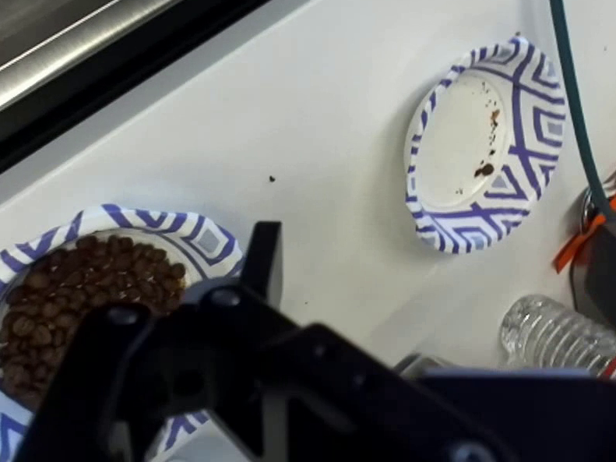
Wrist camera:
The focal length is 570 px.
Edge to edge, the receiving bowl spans 15cm.
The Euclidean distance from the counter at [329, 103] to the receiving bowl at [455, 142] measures 11cm.
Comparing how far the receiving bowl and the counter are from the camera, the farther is the receiving bowl.
